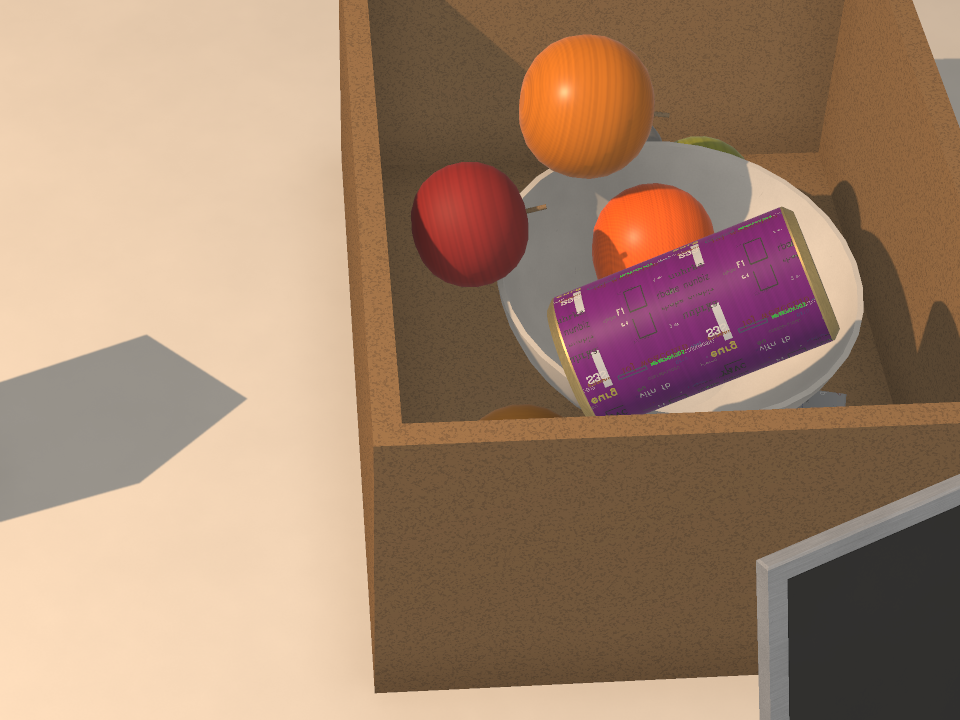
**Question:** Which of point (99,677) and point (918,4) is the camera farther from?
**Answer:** point (918,4)

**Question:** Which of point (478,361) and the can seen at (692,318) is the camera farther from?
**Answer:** point (478,361)

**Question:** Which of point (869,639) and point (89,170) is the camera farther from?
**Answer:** point (89,170)

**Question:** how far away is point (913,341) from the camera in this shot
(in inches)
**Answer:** 46.4 in

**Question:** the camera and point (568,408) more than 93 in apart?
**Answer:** nope

